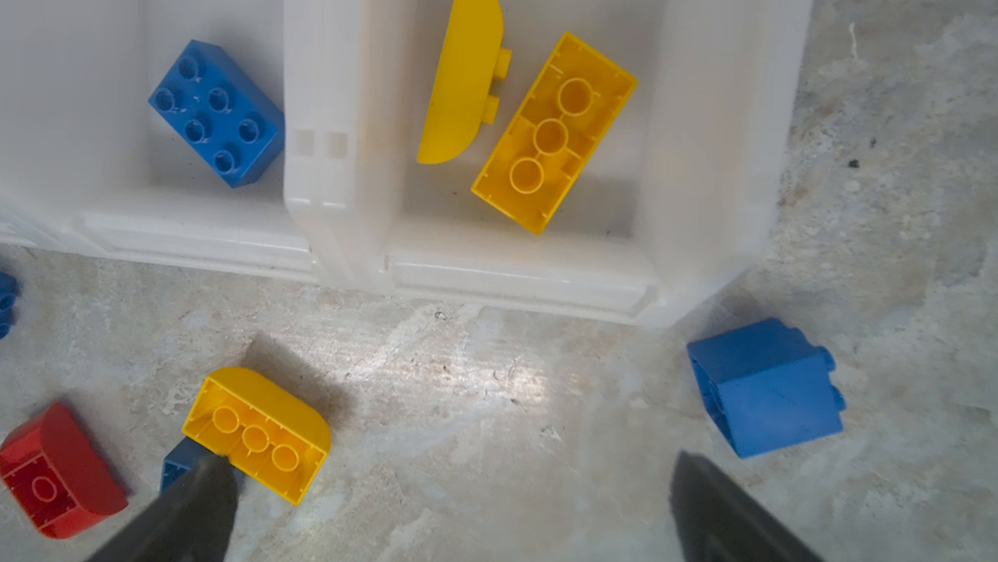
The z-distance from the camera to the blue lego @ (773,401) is 177 mm.
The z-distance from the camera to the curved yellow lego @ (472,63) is 163 mm.
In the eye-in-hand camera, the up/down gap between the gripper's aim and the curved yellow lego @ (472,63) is 59 mm up.
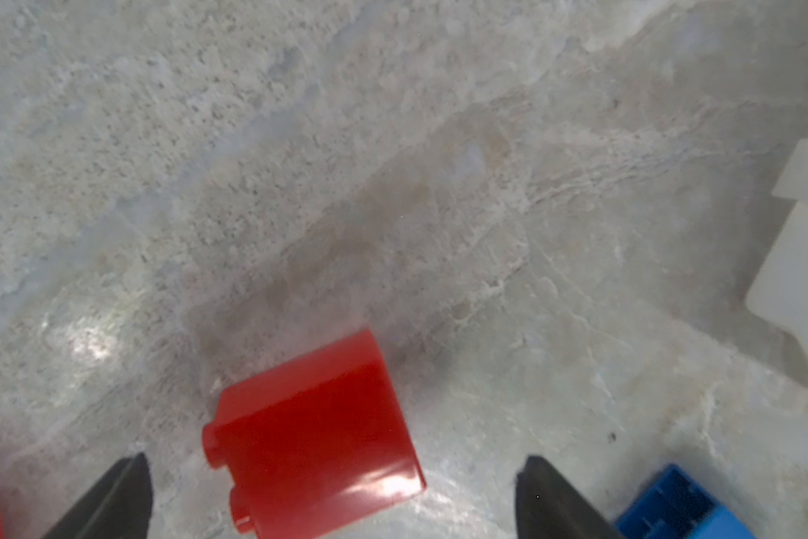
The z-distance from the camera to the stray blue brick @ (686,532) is 117 mm.
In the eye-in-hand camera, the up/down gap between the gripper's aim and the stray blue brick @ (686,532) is 32 mm down.
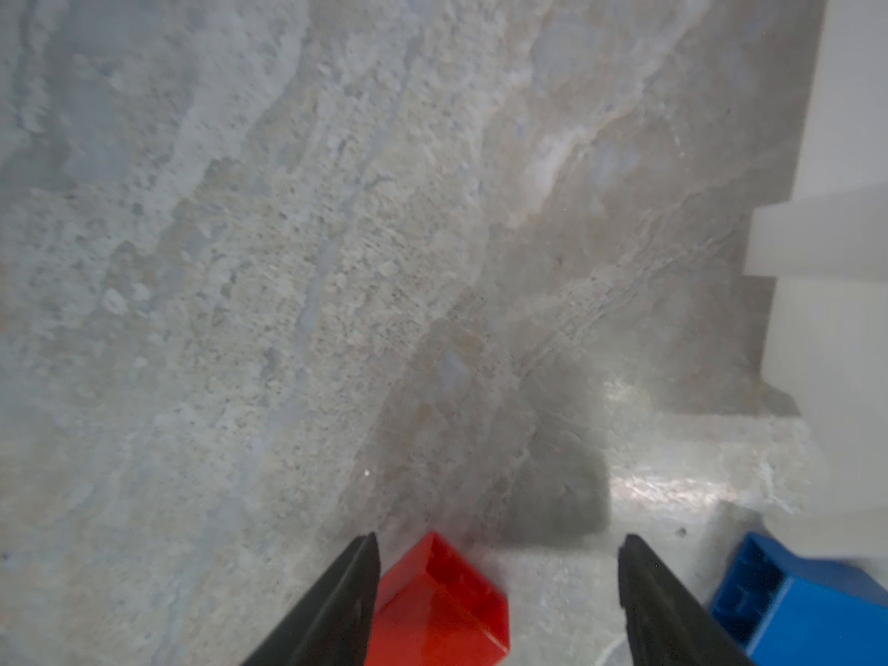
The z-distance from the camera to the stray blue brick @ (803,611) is 91 mm.
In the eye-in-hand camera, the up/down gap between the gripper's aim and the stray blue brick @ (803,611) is 9 mm down.
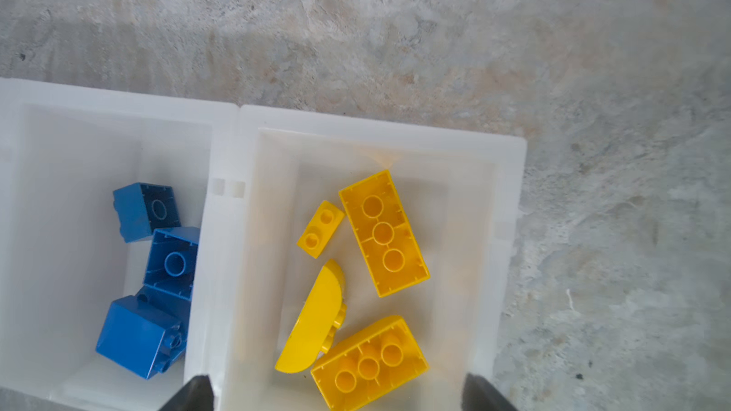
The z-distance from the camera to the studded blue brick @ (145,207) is 191 mm.
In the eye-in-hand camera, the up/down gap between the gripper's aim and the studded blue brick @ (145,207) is 8 mm up.
